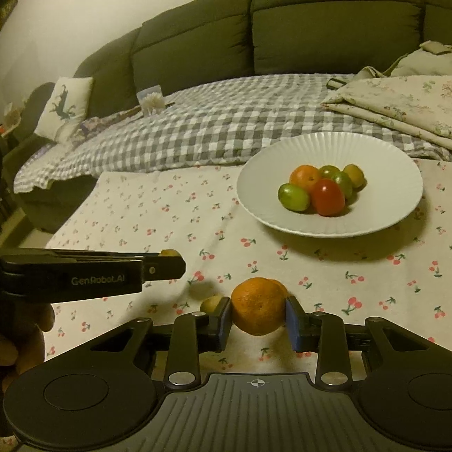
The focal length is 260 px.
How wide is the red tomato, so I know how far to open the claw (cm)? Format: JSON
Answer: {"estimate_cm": 3.3}
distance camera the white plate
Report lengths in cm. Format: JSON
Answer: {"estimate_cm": 25.7}
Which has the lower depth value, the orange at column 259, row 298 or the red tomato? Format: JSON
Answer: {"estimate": "orange"}
